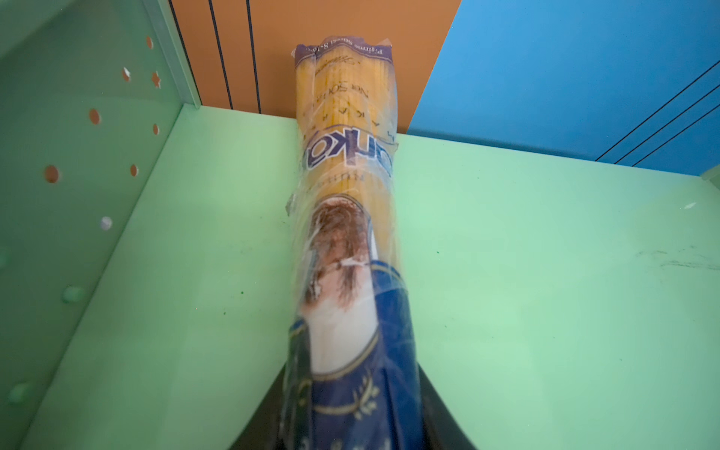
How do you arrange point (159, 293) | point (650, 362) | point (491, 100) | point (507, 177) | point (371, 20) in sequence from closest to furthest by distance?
1. point (159, 293)
2. point (650, 362)
3. point (507, 177)
4. point (371, 20)
5. point (491, 100)

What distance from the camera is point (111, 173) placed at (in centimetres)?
11.5

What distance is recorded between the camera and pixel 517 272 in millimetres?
154

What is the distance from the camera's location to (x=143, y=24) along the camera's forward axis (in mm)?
129

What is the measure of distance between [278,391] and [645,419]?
6.98 inches

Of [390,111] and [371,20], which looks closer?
[390,111]

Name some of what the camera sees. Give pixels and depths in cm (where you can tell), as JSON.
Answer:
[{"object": "oval portrait", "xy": [339, 244]}, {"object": "perforated side panel", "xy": [78, 156], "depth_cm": 9.8}, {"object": "orange wall", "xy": [280, 47], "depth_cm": 27.4}]

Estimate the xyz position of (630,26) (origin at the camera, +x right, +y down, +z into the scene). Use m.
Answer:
(0.292, -0.188, 0.262)

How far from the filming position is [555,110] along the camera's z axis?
1.109 feet

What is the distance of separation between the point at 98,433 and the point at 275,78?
1.022 ft

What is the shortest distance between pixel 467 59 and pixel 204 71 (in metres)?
0.303

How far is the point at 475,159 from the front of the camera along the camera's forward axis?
0.204 metres

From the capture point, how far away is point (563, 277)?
0.159 metres

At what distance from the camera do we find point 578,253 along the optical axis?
17.2cm

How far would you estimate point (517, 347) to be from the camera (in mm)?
129

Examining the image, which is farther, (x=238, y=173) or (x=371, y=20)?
(x=371, y=20)

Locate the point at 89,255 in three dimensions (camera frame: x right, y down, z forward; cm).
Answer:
(-10.9, 1.4, 10.5)

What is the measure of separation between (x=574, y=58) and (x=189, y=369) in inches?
17.08
